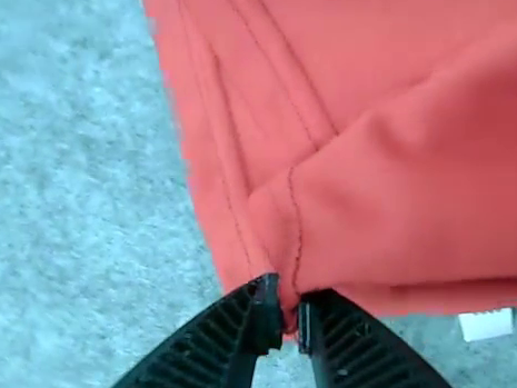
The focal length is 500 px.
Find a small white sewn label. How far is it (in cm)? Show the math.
Pixel: (490, 324)
Endpoints: (462, 328), (511, 321)
Span in pixels = √((511 − 462)² + (328 − 321)²) = 49 px
Physical span ≈ 1.5 cm
Depth = focal length × physical span / span in pixels = 500 × 1.5 / 49 = 15.3 cm
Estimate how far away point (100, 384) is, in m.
0.180
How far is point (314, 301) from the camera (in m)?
0.121
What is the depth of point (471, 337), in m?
0.159
